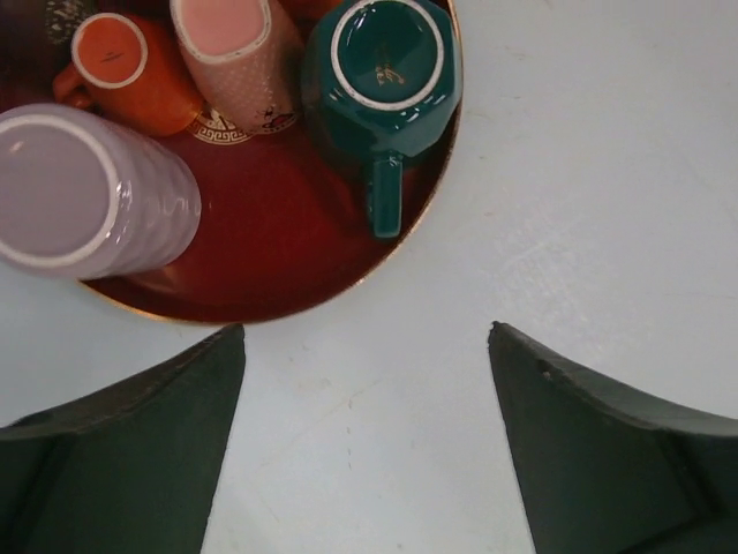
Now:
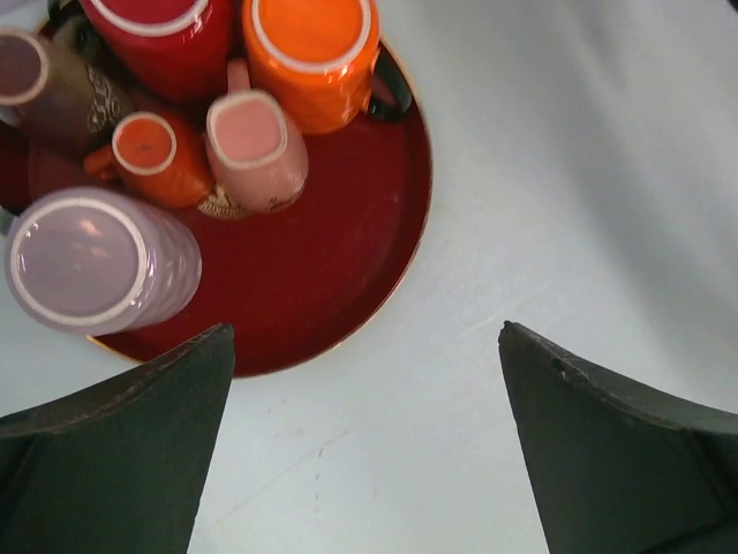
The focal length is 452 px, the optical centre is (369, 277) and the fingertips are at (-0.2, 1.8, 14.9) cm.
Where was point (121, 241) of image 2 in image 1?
[88, 166]
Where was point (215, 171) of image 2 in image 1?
[195, 80]
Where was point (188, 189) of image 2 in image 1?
[173, 109]
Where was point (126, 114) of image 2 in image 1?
[87, 17]
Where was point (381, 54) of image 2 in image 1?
out of view
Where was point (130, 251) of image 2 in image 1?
[99, 177]
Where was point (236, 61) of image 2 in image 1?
out of view
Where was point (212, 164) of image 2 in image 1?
[189, 67]
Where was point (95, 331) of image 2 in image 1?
[77, 274]
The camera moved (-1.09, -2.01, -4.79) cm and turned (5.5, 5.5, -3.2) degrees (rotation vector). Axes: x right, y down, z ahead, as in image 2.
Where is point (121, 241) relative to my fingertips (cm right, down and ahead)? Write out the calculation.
In image 1: (88, 166)
Lens distortion: small
Without the rotation = (88, 166) rotated by (-5.5, -5.5, 3.2) degrees = (37, 188)
Disparity in x = 37 − 121 = -84 px
Pixels from centre = 37 − 369 = -332 px
Depth = (focal length × move right − pixels from centre × move ahead) / disparity = (452 × (-1.09) − (-332) × (-4.79)) / (-84) = (-492.68 − 1590.28) / (-84) = -2082.96 / (-84) = 24.8 cm
Right of the camera = (x − centre x) × depth / focal length = (121 − 369) × 24.8 / 452 = -13.6 cm
Down from the camera = (y − centre y) × depth / focal length = (241 − 277) × 24.8 / 452 = -2.0 cm
Offset = (right, down, depth) − fingertips = (-13.6, -2.0, 24.8) − (-0.2, 1.8, 14.9) = (-13.4, -3.8, 9.9) cm
Between the fingers? no
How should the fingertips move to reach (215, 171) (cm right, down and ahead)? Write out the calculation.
In image 1: (195, 80)
Lens distortion: small
Without the rotation = (195, 80) rotated by (-5.5, -5.5, 3.2) degrees = (161, 112)
Disparity in y = 112 − 171 = -59 px
Pixels from centre = 112 − 277 = -165 px
Depth = (focal length × move down − pixels from centre × move ahead) / disparity = (452 × (-2.01) − (-165) × (-4.79)) / (-59) = (-908.52 − 790.35) / (-59) = -1698.87 / (-59) = 28.8 cm
Right of the camera = (x − centre x) × depth / focal length = (215 − 369) × 28.8 / 452 = -9.8 cm
Down from the camera = (y − centre y) × depth / focal length = (171 − 277) × 28.8 / 452 = -6.8 cm
Offset = (right, down, depth) − fingertips = (-9.8, -6.8, 28.8) − (-0.2, 1.8, 14.9) = (-9.6, -8.6, 13.9) cm
Between the fingers? no
